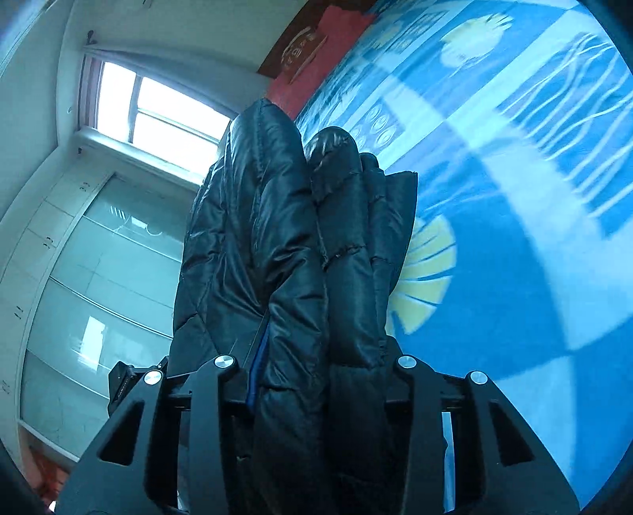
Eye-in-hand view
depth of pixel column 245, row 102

roughly 137.9 centimeters

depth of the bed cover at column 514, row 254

roughly 10.1 centimeters

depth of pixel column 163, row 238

roughly 202.6 centimeters

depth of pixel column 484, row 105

roughly 13.9 centimeters

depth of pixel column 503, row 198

roughly 11.6 centimeters

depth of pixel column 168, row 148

roughly 187.2 centimeters

